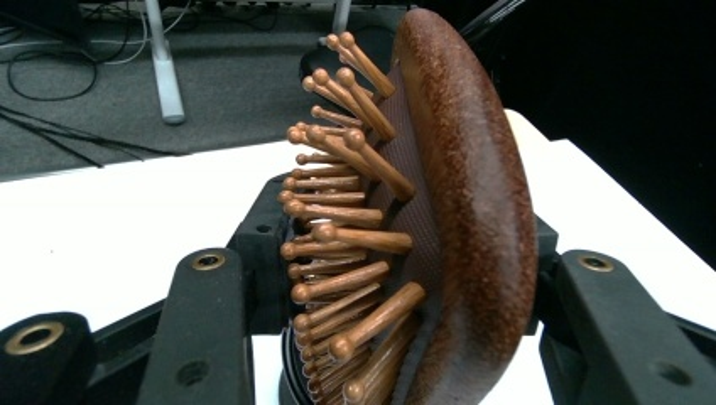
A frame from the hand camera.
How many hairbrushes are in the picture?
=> There is one hairbrush.
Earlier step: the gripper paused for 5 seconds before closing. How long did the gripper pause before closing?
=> 5 seconds
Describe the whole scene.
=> A brown wooden hairbrush with round-tipped wooden bristles is held between the black jaws of a gripper. Behind it is a white tabletop, and beyond that is a grey floor with dark cables and a metal leg.
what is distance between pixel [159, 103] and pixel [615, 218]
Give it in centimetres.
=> roughly 139.6 cm
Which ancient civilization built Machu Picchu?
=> Machu Picchu was built by the Inca.
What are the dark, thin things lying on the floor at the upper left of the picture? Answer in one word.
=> Cables
